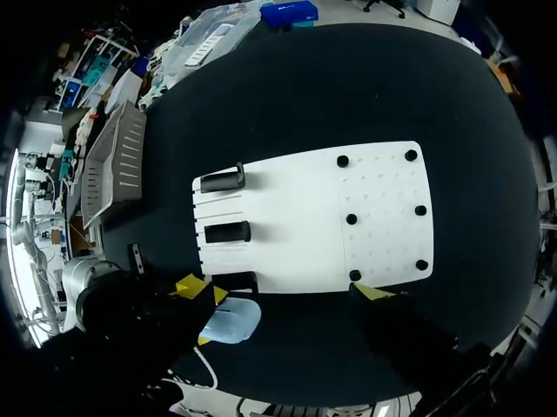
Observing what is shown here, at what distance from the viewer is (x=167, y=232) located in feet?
0.88

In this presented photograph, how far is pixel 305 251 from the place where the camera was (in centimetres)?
19.5

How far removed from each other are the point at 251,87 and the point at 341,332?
1.192 ft

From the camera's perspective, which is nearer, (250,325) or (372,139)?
(250,325)

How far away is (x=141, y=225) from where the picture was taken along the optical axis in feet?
0.97

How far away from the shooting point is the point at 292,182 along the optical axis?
0.647ft

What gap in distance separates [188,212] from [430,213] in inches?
12.58

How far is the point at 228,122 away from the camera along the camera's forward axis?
230 millimetres

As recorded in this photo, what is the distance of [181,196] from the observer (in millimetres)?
255

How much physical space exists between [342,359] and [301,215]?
8.36 inches

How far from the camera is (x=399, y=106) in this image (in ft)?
0.54

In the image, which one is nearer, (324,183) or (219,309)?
(219,309)

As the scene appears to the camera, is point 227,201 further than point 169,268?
No

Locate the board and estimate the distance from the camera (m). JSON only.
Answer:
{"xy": [296, 208], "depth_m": 0.197}

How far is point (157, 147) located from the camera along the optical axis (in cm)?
28.0

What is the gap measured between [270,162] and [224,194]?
0.229ft

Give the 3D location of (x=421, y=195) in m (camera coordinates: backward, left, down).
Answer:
(-0.157, -0.152, -0.024)

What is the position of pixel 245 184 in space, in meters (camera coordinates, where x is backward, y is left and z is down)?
(-0.213, 0.043, -0.040)

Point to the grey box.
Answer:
(123, 165)
